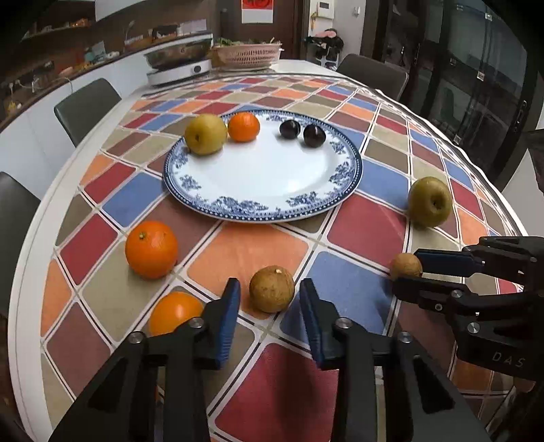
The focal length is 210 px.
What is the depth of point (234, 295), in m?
0.10
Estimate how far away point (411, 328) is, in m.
0.11
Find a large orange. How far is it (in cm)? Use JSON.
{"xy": [151, 249], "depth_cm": 11.9}
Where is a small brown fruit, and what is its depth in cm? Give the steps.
Pixel: (271, 289)
Endpoints: (249, 289), (294, 289)
Span in the image = 294 - 249 = 45 px
Real span ≈ 2.6 cm
Depth = focal length · real span / span in the image = 210 · 2.6 / 45 = 12.1 cm
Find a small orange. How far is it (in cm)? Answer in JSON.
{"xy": [243, 126], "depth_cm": 22.2}
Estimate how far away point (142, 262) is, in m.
0.12
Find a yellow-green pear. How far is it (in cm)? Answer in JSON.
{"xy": [206, 133], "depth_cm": 19.6}
